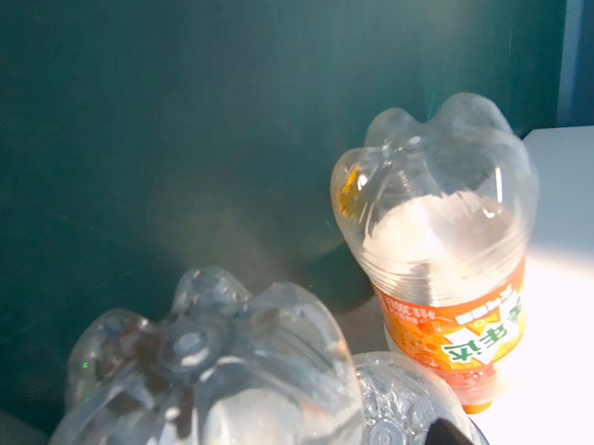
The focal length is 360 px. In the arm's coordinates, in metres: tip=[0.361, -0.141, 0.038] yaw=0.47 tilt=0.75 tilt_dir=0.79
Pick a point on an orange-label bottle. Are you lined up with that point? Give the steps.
Orange-label bottle: at (453, 337)
Where the gripper would land if lowered vertically: (203, 380)
Offset right in the image ≈ 0.068 m
Offset up in the image ≈ 0.009 m
Image right, in the arm's axes = (cos(yaw), sin(yaw)) = (cos(0.47), sin(0.47)) = (0.892, 0.453)
Image up, in the arm's axes = (-sin(yaw), cos(yaw)) = (-0.453, 0.892)
Move = offset right · image right + offset up · image up = 0.068 · (0.892, 0.453) + 0.009 · (-0.453, 0.892) = (0.057, 0.039) m
Goal = tip + move = (0.361, -0.141) + (0.057, 0.039) = (0.418, -0.102) m
Distance to move = √(0.057² + 0.039²) = 0.069 m
Lined up (within 0.02 m)? 0.069 ≥ 0.02, so no
